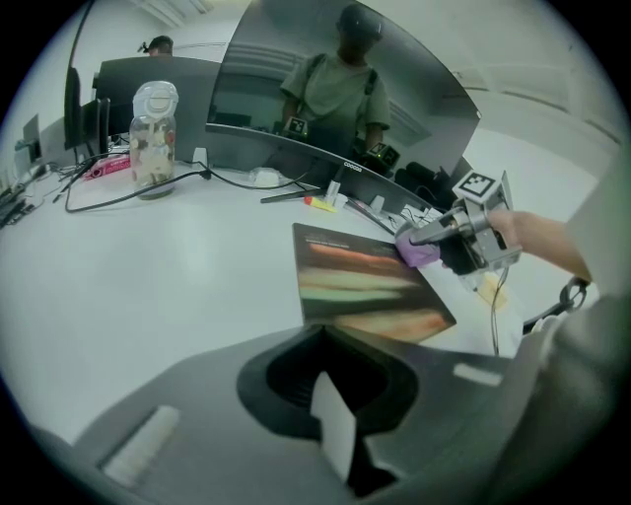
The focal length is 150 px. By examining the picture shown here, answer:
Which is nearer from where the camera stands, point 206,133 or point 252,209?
point 252,209

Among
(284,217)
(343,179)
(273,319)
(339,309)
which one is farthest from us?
(343,179)

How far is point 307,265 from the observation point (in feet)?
0.555

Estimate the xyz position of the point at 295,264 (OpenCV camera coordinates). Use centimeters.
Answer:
(-2.7, 1.5, 16.6)

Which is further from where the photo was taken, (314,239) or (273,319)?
(314,239)

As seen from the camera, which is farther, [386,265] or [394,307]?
[386,265]

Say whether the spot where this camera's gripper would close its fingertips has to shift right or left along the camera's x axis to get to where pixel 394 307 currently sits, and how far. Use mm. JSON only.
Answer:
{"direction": "right", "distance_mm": 83}

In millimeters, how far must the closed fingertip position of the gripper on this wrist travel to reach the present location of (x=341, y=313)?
28

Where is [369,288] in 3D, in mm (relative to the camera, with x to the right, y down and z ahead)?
(61, 45, 172)

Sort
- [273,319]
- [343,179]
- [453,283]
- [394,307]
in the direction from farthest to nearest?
[343,179] > [453,283] > [394,307] > [273,319]

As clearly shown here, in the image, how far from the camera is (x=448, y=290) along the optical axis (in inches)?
9.42

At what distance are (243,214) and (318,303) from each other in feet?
0.575

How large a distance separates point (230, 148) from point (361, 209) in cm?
38.6

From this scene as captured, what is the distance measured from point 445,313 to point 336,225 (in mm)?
243

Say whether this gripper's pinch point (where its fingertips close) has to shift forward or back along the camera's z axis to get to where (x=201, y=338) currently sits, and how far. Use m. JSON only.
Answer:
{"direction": "back", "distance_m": 0.031}

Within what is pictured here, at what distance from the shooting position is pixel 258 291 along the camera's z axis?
0.125 meters

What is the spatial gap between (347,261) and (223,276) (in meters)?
0.150

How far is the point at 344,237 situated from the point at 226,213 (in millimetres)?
195

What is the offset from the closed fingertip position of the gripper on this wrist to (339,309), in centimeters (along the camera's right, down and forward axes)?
(1.2, 0.2, 2.7)

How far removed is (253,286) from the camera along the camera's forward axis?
0.419ft

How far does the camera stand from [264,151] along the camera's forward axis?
32.9 cm

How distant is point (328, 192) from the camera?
0.342 m

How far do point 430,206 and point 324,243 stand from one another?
412 mm

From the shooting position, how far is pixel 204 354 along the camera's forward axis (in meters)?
0.079

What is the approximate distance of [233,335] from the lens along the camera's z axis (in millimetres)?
90

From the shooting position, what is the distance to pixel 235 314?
103mm

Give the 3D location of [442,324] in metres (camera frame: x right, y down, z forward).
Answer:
(0.171, 0.102, 0.158)
